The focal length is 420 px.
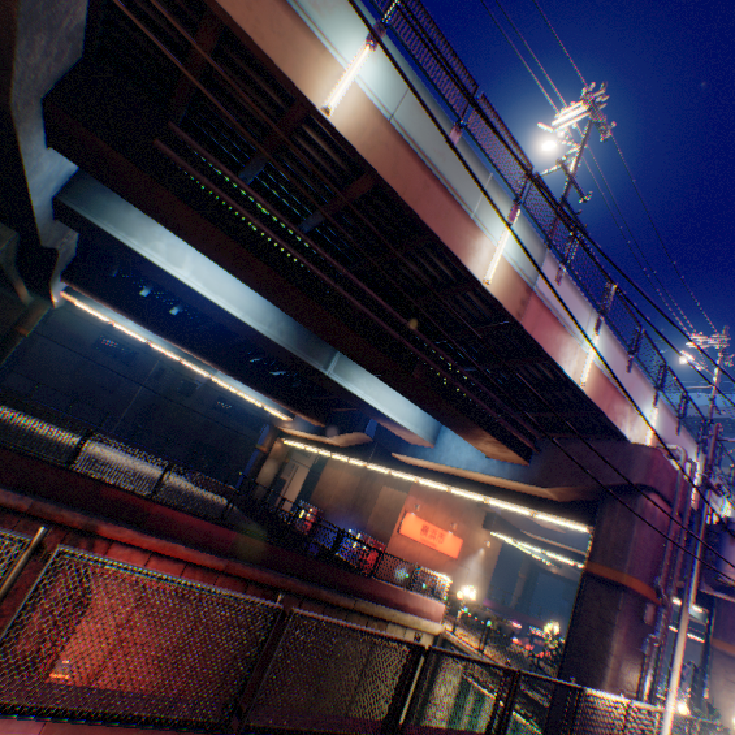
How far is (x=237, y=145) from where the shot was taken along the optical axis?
30.8 ft

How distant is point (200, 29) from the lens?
703 centimetres

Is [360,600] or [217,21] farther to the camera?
[360,600]

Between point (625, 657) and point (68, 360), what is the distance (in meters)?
45.2

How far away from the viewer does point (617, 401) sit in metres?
13.8

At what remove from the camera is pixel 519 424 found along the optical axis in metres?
16.3

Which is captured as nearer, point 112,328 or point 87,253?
point 87,253

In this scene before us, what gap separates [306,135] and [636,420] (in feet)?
46.2

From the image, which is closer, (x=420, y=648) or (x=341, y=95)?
(x=420, y=648)

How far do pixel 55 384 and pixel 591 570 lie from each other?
144 feet

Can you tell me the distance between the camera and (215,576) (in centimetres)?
1435

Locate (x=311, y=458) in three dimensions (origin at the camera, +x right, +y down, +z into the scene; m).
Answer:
(-7.02, 11.54, 52.91)

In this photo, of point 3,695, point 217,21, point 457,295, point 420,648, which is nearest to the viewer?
point 3,695

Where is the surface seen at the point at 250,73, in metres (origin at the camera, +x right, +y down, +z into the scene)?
(-2.13, -5.38, 7.73)

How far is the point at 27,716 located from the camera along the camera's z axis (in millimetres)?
3189

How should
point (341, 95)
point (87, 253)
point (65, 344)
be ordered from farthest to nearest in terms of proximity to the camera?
point (65, 344)
point (87, 253)
point (341, 95)

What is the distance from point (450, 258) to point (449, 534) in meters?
27.5

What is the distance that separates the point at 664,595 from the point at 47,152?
21.4m

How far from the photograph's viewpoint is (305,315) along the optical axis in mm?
12467

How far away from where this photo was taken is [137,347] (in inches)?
1662

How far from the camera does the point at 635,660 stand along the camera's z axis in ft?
41.7

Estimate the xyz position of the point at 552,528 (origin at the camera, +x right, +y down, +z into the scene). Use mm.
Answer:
(12860, 11196, 28473)

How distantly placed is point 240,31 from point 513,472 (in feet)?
52.9
